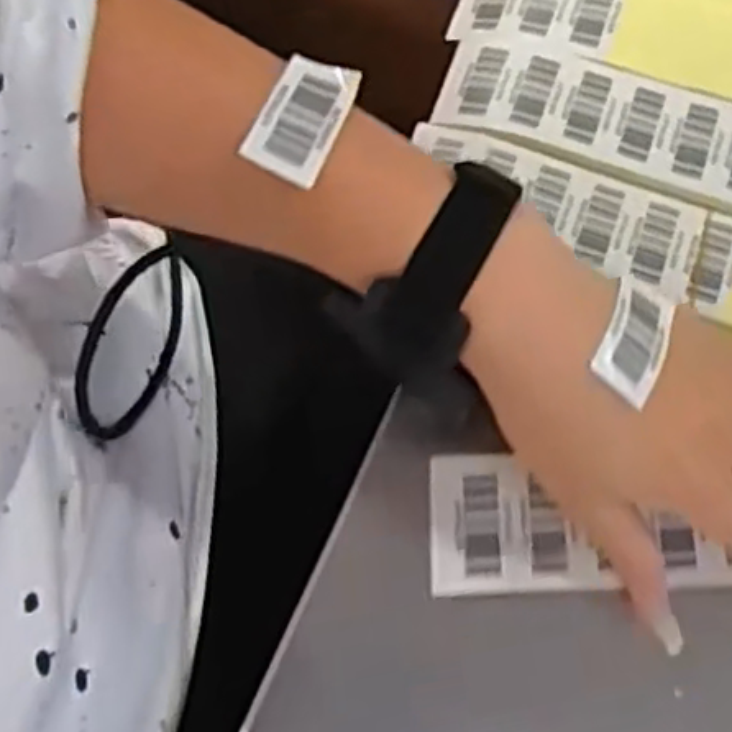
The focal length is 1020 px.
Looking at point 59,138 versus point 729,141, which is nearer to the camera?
point 59,138

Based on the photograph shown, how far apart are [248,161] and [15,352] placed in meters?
0.137

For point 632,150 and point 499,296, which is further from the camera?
point 632,150

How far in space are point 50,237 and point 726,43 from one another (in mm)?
306

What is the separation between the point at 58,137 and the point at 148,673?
20.9cm

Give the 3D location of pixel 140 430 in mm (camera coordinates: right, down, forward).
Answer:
(-97, 26, 474)

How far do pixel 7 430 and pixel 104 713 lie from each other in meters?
0.110

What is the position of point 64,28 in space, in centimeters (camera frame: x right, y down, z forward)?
(-9.3, -10.5, 31.9)

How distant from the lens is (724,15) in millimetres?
449

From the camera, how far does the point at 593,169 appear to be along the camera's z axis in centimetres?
43.8

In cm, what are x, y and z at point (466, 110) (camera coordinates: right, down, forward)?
(4.6, -11.6, 45.4)

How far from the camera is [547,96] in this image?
44.2cm

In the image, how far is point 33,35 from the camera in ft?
1.043

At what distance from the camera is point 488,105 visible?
0.450 meters

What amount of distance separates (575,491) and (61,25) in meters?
0.235

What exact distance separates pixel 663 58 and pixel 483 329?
0.640 feet

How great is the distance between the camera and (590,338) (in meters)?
0.338

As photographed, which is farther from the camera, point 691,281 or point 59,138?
point 691,281

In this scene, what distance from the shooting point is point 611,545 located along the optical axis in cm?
38.3

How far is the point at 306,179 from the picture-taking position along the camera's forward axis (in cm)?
33.2

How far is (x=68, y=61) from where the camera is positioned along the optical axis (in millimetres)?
322
